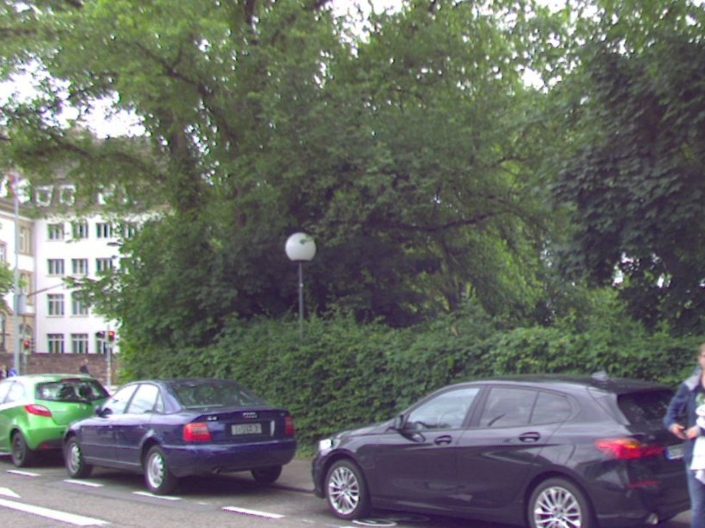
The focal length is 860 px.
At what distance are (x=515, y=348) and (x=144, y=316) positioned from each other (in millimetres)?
9621

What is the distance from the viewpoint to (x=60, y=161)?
22782mm

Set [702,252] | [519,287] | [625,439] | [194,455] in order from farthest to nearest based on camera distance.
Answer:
[519,287] → [702,252] → [194,455] → [625,439]

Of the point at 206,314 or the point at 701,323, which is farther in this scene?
the point at 206,314

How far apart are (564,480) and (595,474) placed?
0.35 meters

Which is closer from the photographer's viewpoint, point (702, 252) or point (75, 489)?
point (75, 489)

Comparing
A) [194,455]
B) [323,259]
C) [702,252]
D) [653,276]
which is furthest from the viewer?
[323,259]

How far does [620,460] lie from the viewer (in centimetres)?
642

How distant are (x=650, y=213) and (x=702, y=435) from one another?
14.9 ft

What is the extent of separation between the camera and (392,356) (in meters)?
13.2

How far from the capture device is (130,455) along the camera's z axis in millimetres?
11302

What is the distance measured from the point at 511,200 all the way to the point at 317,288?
14.7 ft

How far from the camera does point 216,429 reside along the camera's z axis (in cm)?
1046

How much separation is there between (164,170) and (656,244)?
44.7 feet

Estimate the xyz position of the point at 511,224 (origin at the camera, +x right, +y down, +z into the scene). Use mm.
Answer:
(3969, -975, 21256)

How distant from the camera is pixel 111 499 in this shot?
1071 centimetres

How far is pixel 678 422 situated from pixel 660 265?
5744mm

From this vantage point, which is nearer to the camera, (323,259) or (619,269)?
(619,269)

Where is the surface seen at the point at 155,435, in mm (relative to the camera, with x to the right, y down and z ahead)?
(-2364, 2039, 10813)

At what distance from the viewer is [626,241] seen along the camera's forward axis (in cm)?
1088

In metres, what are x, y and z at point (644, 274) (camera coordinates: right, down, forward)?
(4.00, 0.12, 11.48)

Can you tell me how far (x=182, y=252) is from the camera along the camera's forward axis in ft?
67.7

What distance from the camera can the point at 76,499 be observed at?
1072 centimetres
